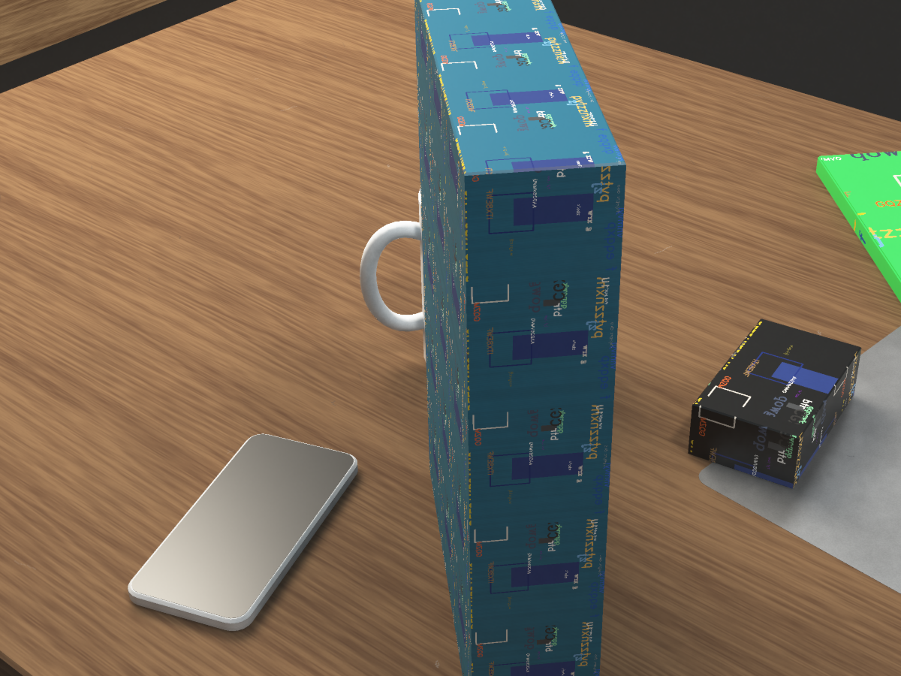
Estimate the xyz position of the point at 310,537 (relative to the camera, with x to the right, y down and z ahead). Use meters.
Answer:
(-0.073, 0.105, 0.787)

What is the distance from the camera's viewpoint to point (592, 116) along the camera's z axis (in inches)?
21.78

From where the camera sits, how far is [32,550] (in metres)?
0.787

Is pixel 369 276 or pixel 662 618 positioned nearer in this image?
pixel 662 618

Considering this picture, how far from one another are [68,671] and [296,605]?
11.3cm

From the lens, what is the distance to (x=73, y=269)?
1026 mm

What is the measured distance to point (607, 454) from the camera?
0.593 meters

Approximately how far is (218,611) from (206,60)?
2.310 ft

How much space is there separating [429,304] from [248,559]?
16.1cm

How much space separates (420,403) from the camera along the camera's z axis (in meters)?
0.889

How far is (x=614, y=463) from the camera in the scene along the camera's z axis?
0.839 meters

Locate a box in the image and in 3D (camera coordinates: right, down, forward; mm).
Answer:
(774, 402), at (178, 35, 824)

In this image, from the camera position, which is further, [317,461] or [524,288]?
[317,461]

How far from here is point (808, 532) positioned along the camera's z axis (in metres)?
0.787

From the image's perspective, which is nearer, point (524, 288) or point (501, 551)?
point (524, 288)

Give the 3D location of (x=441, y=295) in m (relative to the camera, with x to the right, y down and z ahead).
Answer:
(-0.004, -0.019, 0.656)

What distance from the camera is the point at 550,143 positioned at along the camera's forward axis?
536 mm

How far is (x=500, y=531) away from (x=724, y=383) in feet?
0.892
